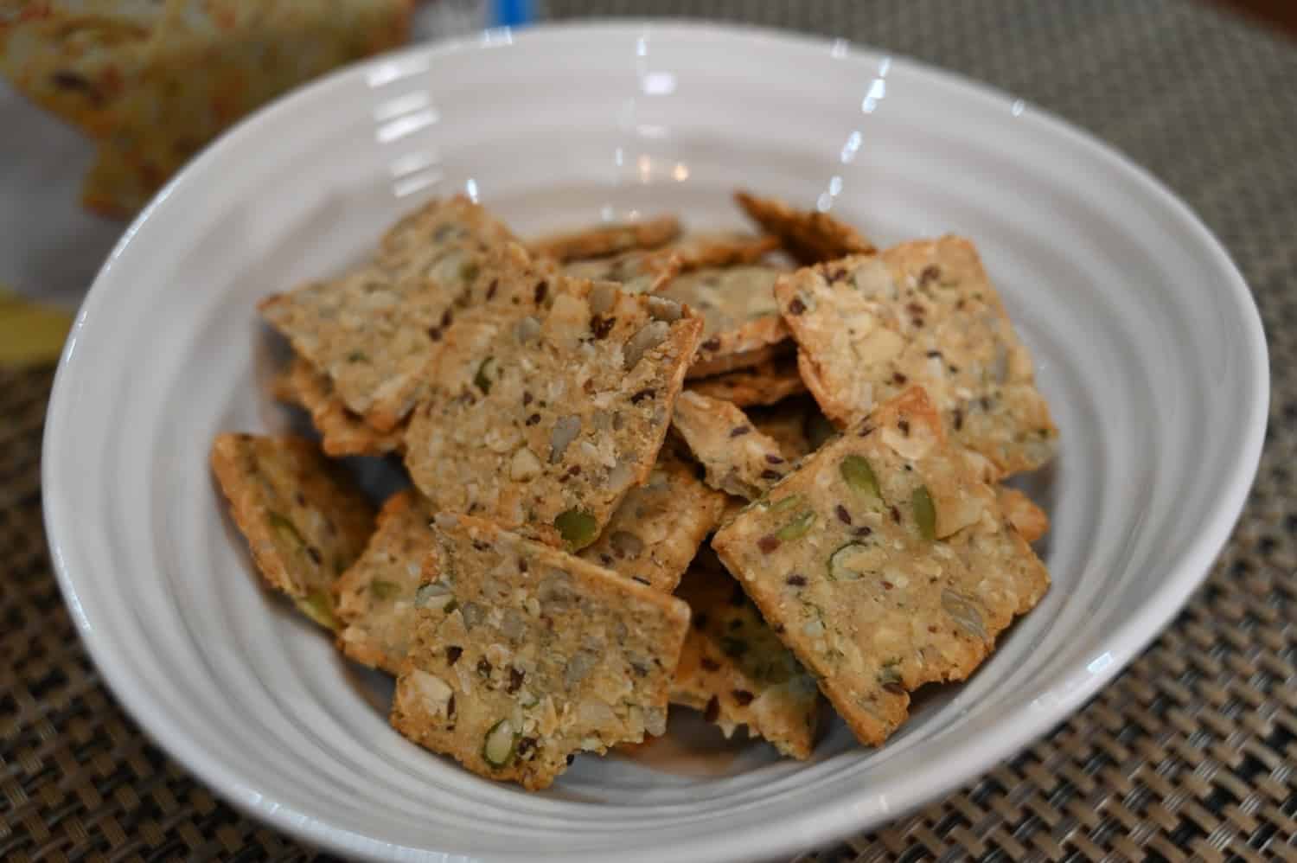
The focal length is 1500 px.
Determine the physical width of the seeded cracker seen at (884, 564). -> 48 millimetres.
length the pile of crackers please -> 138 millimetres.
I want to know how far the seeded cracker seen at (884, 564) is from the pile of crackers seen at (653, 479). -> 41 millimetres.
